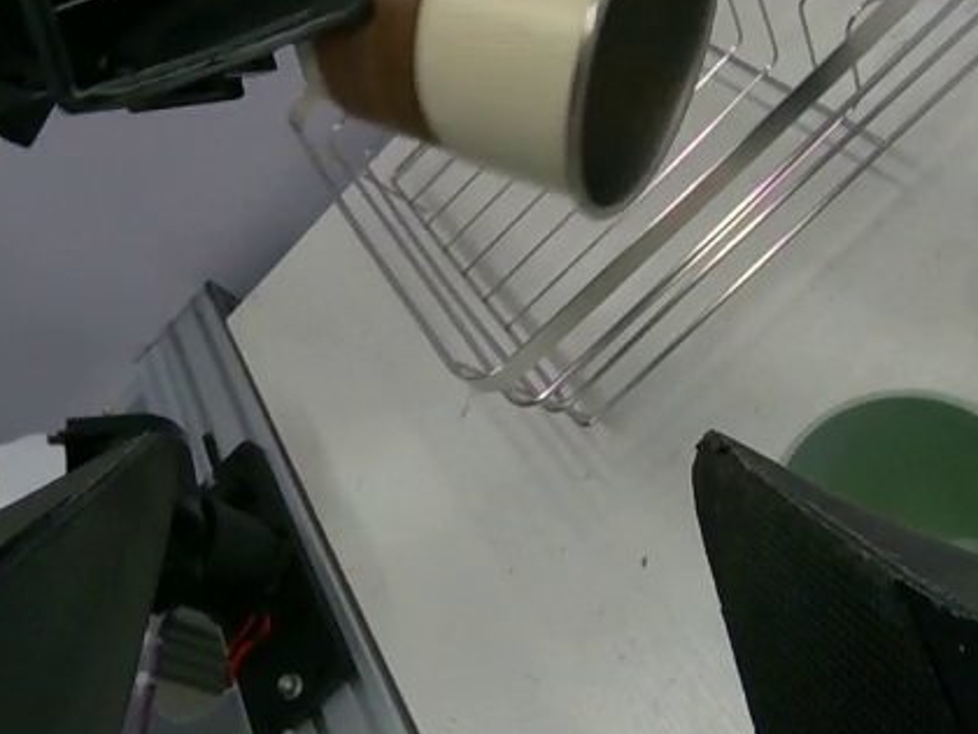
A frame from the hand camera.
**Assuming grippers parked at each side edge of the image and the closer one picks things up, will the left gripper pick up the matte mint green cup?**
no

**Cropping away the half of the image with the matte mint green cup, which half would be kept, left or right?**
left

